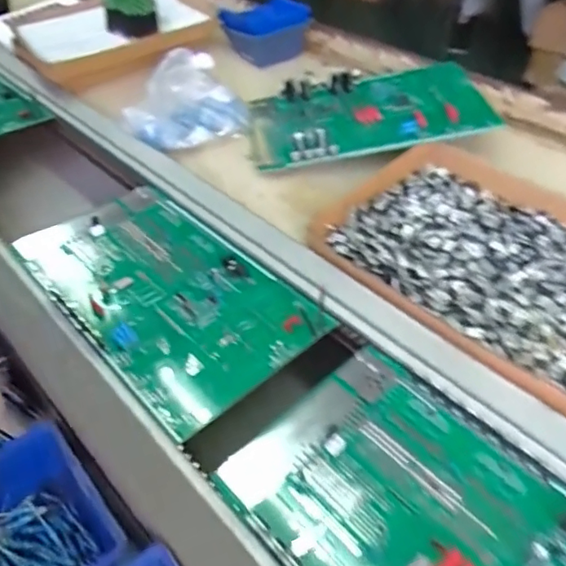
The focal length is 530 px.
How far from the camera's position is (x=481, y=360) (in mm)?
469

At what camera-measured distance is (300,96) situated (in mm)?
800

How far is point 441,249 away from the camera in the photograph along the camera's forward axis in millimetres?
566

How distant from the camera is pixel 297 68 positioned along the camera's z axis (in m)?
0.94

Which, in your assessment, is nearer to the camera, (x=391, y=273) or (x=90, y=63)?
(x=391, y=273)

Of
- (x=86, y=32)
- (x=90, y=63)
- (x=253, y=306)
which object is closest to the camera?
(x=253, y=306)

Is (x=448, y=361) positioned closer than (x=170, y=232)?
Yes

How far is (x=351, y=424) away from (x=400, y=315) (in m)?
0.13

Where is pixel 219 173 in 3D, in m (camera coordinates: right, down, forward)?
(-0.089, -0.155, 0.737)

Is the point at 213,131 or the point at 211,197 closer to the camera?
the point at 211,197

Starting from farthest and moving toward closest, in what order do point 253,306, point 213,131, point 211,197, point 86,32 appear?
point 86,32 > point 213,131 > point 211,197 > point 253,306

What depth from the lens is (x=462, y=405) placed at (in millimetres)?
446

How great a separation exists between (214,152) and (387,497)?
1.714 ft

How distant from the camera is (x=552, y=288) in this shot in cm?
53.3

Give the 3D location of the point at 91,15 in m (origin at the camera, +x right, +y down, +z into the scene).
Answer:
(-0.381, -0.532, 1.002)

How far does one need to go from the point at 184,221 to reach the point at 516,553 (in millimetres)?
443

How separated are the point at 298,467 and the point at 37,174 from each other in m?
0.65

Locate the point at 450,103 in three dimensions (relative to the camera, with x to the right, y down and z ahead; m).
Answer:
(0.224, -0.241, 0.715)

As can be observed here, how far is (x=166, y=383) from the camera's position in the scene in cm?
45.6

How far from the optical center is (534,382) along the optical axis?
0.45 metres

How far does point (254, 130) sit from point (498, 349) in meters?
0.47

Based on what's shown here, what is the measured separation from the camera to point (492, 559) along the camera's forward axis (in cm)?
36.7

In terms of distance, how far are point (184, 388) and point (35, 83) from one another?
0.74m
